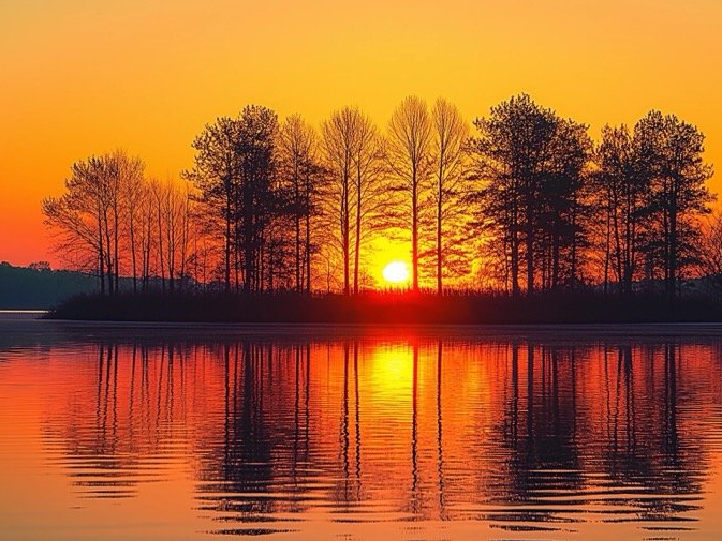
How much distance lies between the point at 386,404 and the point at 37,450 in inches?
385

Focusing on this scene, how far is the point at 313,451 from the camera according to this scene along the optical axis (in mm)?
19935

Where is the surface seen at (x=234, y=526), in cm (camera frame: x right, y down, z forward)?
(-135, 274, 1353)

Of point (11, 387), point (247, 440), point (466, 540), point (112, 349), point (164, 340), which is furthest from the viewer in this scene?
point (164, 340)

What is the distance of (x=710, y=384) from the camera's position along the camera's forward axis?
34459mm

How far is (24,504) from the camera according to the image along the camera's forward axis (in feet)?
49.5

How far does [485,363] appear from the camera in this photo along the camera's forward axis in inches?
1738

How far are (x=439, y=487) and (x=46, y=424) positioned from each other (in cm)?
1029

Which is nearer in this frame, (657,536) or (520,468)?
(657,536)

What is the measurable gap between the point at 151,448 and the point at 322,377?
54.0 ft

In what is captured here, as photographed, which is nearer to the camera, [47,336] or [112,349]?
[112,349]

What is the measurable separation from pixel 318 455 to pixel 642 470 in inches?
193

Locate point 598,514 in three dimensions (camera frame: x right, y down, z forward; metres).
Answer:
(2.69, 2.77, 14.26)

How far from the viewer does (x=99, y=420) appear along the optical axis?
24496mm

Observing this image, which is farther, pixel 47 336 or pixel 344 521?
pixel 47 336

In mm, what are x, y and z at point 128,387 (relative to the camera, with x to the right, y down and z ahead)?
(-6027, 3029, 32838)

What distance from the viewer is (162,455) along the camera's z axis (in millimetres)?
19412

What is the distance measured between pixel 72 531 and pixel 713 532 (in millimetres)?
6722

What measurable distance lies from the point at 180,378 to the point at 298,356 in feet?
39.7

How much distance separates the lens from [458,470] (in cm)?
1771

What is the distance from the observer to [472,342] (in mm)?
62203

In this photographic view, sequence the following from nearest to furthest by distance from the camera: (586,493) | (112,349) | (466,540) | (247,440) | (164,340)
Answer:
(466,540), (586,493), (247,440), (112,349), (164,340)

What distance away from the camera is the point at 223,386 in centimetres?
3350
